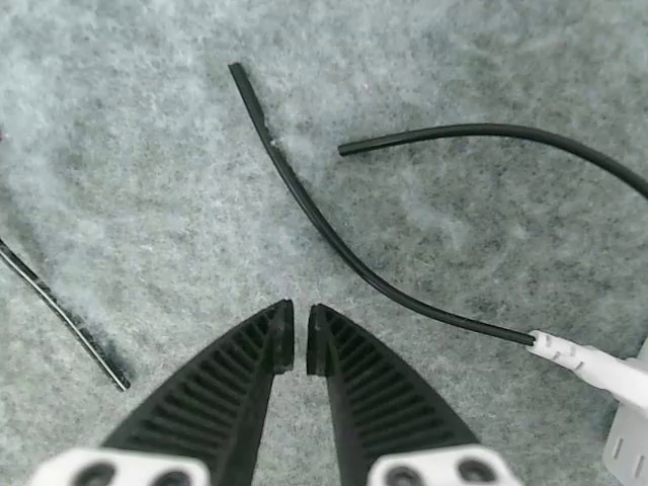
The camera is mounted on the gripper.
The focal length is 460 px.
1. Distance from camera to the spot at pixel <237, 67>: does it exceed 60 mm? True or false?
True
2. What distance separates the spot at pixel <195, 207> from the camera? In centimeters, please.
14.4 cm
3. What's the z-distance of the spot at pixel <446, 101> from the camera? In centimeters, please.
13.6 cm
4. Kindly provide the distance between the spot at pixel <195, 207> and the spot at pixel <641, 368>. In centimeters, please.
14.4 cm
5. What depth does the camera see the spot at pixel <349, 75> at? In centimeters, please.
13.5 cm
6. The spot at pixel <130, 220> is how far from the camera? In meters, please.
0.145 m
